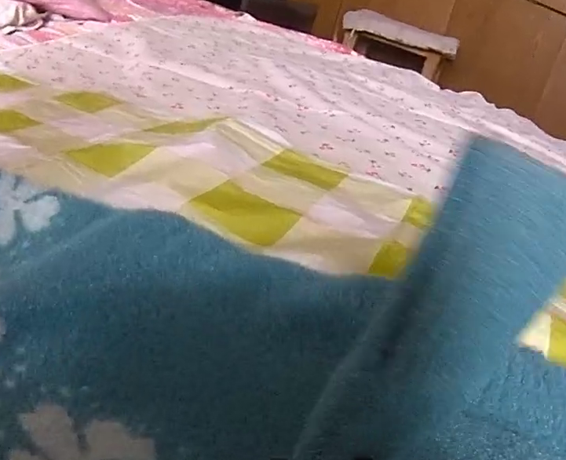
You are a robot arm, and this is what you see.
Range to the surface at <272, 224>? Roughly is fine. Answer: Approx. 36cm.
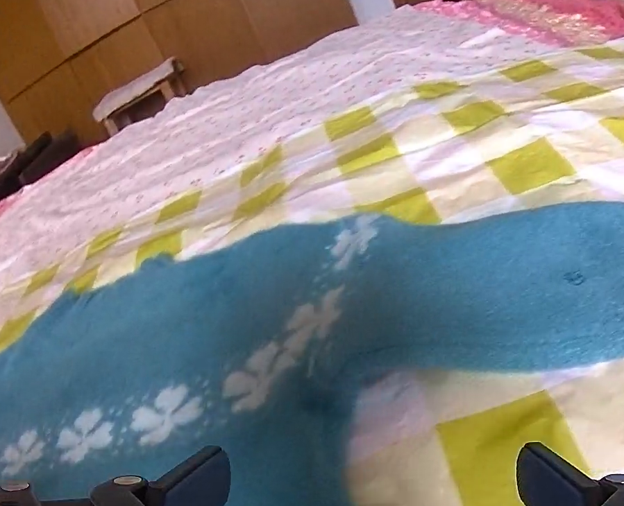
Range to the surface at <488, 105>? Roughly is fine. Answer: Approx. 48cm.
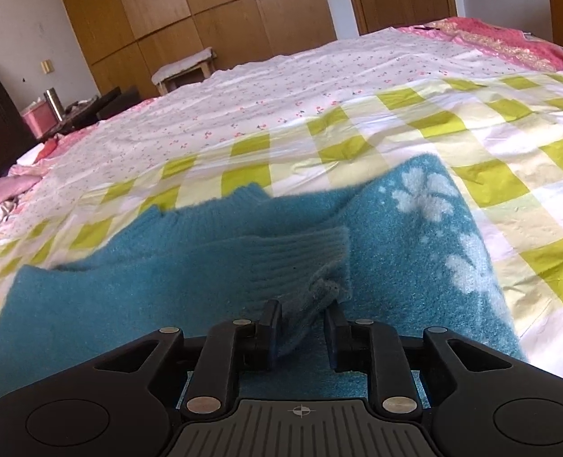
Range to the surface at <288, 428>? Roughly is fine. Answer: Approx. 5cm.
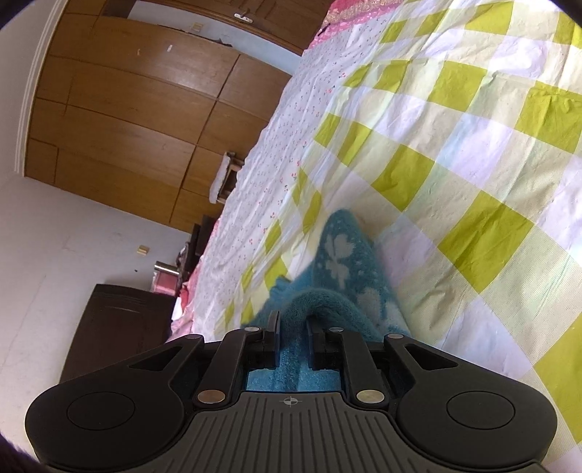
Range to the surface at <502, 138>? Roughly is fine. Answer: Approx. 14cm.
